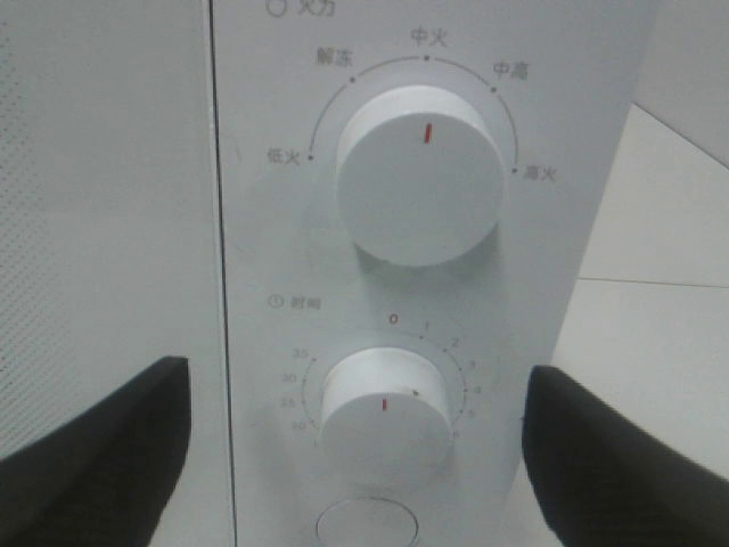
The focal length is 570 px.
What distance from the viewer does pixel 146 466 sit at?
9.4 centimetres

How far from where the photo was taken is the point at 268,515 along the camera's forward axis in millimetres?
192

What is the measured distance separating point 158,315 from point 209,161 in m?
0.047

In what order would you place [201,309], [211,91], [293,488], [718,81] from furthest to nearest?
[718,81] → [293,488] → [201,309] → [211,91]

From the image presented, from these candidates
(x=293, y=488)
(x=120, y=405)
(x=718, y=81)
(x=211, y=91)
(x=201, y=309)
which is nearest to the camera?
(x=120, y=405)

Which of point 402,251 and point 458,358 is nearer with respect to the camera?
point 402,251

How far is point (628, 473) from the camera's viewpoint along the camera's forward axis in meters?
0.084

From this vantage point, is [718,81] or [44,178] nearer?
[44,178]

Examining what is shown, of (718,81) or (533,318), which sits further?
(718,81)

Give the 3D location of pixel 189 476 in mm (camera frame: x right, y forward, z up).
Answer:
(-56, 183, -72)

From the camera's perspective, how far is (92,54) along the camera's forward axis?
0.124 metres

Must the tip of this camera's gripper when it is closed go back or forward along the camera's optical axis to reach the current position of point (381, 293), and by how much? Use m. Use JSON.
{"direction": "forward", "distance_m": 0.030}

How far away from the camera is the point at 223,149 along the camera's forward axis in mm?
132

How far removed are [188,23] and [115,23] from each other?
0.051ft

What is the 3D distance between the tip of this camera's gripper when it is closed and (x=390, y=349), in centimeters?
3.9

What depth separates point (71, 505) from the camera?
0.068 metres

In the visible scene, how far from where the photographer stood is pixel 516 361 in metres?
0.163

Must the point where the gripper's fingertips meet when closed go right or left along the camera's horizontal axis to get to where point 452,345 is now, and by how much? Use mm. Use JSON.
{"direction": "right", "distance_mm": 25}

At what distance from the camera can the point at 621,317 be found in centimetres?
39.5

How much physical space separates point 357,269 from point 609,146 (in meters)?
0.067

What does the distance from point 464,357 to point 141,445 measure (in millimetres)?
95

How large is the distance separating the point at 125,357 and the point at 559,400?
0.116 metres

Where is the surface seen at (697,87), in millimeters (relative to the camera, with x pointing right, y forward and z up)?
(433, 747, 213)

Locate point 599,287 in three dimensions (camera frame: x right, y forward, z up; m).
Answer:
(0.175, 0.426, -0.027)

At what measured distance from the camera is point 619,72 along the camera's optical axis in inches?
4.96

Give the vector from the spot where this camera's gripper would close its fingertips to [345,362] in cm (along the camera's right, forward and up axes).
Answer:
(-0.5, 3.9, 0.0)

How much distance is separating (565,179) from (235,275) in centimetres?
8.6
